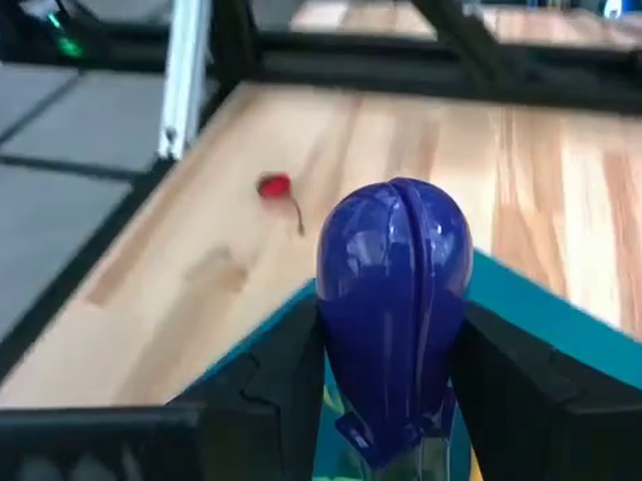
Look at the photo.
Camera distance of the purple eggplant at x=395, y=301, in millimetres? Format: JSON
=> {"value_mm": 77}
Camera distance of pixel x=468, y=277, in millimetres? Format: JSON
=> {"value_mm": 85}
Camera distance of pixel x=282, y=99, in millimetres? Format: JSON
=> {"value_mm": 377}
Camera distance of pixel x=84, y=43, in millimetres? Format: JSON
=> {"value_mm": 455}
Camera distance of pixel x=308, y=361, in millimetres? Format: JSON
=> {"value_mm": 76}
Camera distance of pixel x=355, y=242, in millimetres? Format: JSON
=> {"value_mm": 80}
